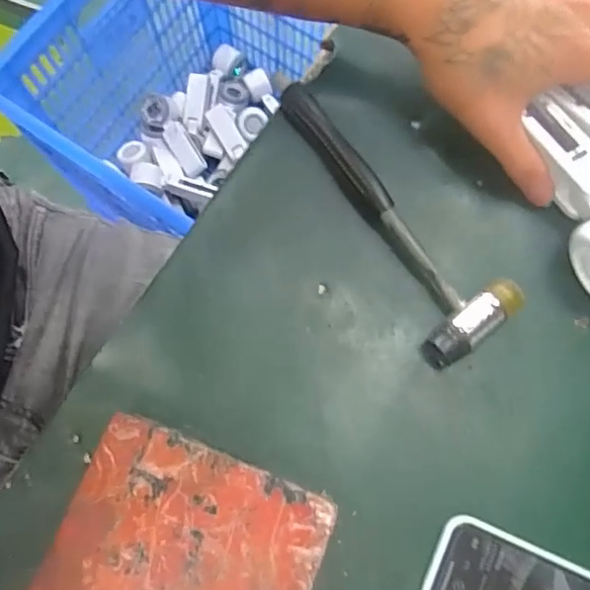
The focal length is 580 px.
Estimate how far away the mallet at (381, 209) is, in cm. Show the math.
Edge pixels: (281, 98), (505, 323)
Real span ≈ 20.0 cm
Span in the image = √((505 - 281)² + (323 - 98)²) = 317 px
Distance = focal length · real span / span in the image = 580 · 20.0 / 317 = 36.6 cm
